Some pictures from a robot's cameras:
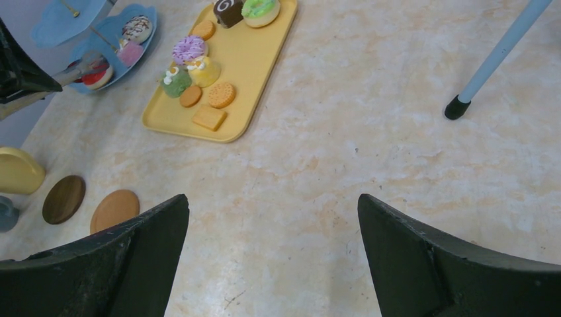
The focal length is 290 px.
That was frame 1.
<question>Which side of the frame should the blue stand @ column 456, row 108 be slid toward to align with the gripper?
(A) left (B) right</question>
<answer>(A) left</answer>
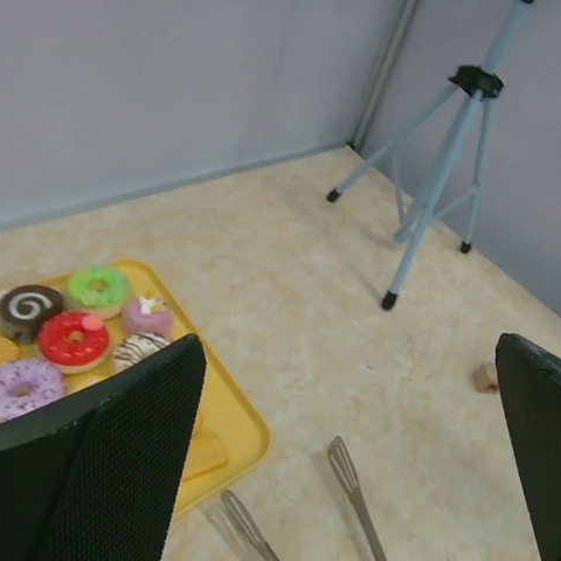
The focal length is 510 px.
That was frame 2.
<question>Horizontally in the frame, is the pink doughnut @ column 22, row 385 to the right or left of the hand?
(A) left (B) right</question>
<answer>(A) left</answer>
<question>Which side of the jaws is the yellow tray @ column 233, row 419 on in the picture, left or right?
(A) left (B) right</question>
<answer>(A) left</answer>
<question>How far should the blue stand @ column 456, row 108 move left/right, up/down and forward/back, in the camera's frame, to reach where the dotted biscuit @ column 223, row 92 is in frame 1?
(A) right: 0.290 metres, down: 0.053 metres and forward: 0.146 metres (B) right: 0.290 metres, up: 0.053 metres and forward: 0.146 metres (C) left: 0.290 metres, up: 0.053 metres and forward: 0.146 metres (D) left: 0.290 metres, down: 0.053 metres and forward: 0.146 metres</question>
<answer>(C) left: 0.290 metres, up: 0.053 metres and forward: 0.146 metres</answer>
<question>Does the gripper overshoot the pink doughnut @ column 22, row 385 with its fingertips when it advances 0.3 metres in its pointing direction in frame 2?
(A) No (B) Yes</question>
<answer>(B) Yes</answer>
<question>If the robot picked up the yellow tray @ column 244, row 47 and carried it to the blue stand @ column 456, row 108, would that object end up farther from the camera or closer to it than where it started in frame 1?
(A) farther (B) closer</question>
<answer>(B) closer</answer>
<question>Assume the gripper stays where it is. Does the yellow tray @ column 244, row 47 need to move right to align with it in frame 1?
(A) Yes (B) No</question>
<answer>(A) Yes</answer>
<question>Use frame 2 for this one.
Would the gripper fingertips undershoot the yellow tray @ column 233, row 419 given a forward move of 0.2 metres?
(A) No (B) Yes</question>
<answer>(A) No</answer>
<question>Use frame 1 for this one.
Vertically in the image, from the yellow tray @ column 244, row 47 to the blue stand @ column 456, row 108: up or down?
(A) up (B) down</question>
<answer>(B) down</answer>
